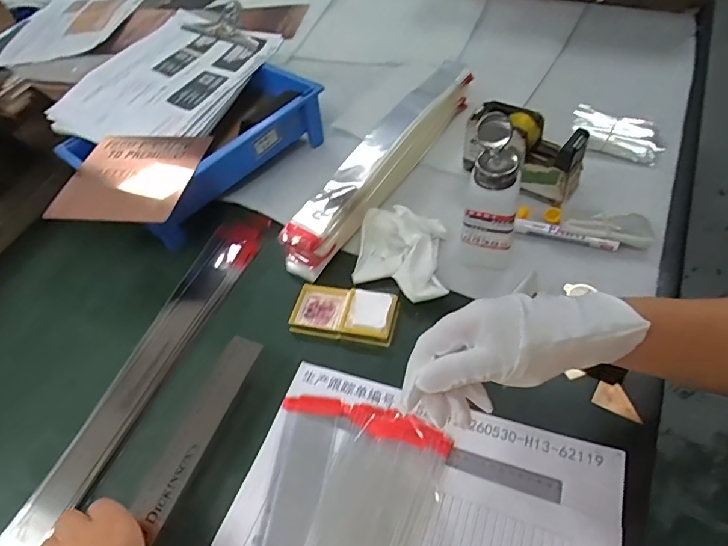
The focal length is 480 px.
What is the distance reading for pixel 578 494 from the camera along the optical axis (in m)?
0.379

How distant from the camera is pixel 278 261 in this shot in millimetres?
563

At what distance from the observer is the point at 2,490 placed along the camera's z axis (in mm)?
434

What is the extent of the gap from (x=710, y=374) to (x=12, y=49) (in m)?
1.036

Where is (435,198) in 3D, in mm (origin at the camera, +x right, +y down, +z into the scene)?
(91, -95, 615)

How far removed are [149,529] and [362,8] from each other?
97.5cm

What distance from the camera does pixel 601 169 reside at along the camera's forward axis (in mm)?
604

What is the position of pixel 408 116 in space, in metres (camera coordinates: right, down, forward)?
(0.057, -0.202, 0.623)

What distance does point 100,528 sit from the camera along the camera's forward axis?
1.010ft

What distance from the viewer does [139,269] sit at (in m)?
0.586

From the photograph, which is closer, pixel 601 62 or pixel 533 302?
pixel 533 302

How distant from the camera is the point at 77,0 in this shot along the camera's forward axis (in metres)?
0.933

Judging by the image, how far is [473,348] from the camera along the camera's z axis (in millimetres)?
311

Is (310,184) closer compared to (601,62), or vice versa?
(310,184)

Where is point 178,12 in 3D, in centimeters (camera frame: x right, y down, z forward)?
(-30.7, -43.0, 78.9)

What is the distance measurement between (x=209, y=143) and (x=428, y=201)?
0.940 feet

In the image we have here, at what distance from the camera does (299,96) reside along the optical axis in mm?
638

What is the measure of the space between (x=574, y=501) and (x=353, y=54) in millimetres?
957

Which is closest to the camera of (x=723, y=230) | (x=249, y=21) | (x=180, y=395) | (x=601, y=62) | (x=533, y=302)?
(x=533, y=302)

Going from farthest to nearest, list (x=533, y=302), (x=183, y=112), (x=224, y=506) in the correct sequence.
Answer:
1. (x=183, y=112)
2. (x=224, y=506)
3. (x=533, y=302)

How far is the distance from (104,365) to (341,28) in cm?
83.1

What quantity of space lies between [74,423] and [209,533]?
19.7cm

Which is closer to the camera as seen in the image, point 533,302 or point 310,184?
point 533,302
